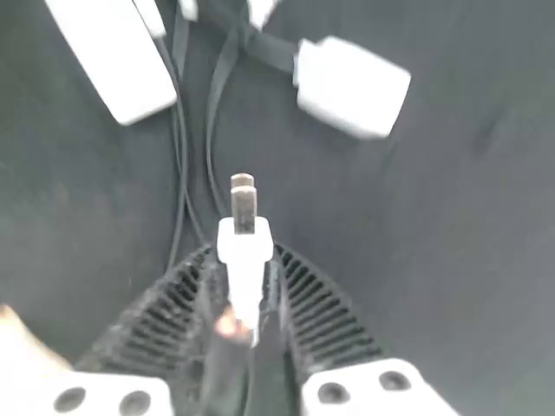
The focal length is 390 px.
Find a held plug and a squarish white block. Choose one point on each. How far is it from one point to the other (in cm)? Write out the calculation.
Held plug: pixel (244, 251), depth ≈ 11.7 cm
Squarish white block: pixel (351, 87), depth ≈ 21.0 cm
Difference across the image ≈ 9.1 cm
Depth difference = 21.0 − 11.7 = 9.3 cm
Total distance = √(difference across the image² + depth difference²) = √(9.1² + 9.3²) = 13.0 cm
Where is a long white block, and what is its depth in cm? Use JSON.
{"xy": [114, 61], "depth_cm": 17.1}
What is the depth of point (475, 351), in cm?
31.5
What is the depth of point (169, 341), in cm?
8.7
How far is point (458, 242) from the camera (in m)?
0.285
